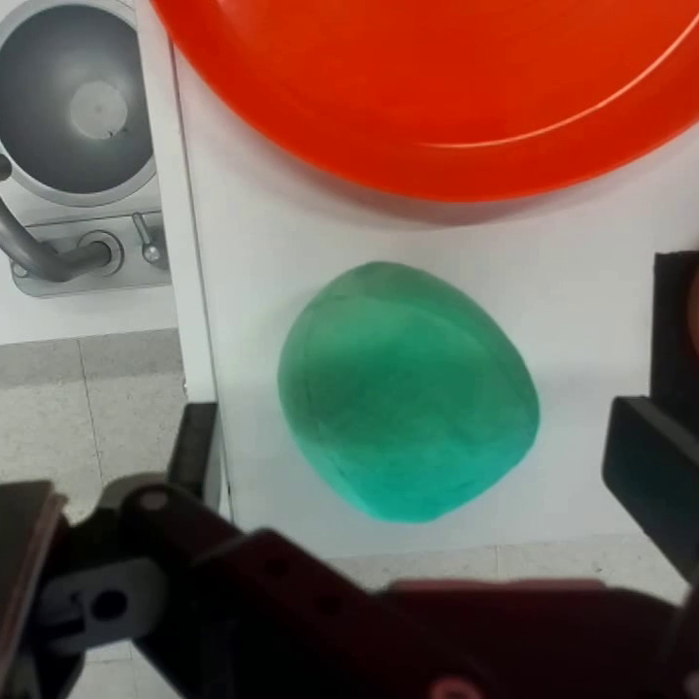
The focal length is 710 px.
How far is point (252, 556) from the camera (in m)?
0.093
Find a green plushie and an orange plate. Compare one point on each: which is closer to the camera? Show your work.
Green plushie: pixel (407, 386), depth ≈ 16.2 cm
Orange plate: pixel (454, 100), depth ≈ 19.5 cm
Depths: 16.2 < 19.5
Closer to the camera: green plushie
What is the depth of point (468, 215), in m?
0.206
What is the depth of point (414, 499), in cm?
17.1
